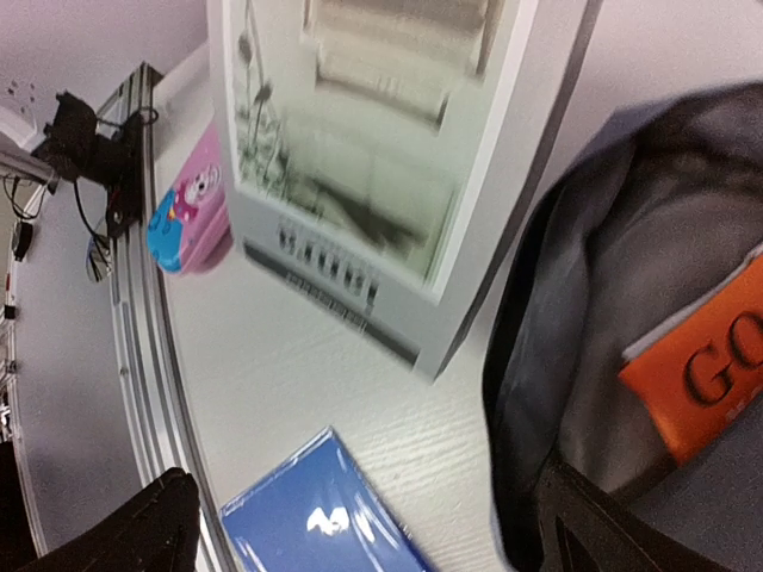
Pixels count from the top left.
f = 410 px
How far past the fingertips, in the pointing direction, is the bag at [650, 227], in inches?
6.0 in
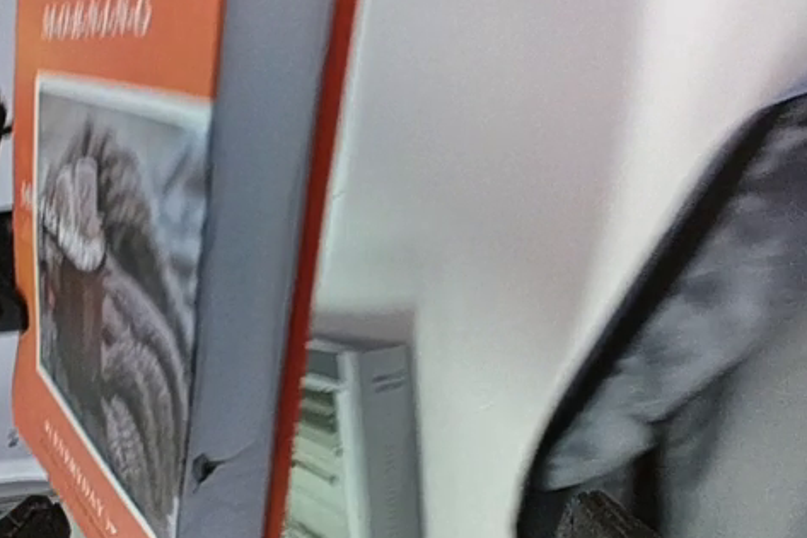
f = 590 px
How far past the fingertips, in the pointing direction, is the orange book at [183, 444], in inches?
1.9 in
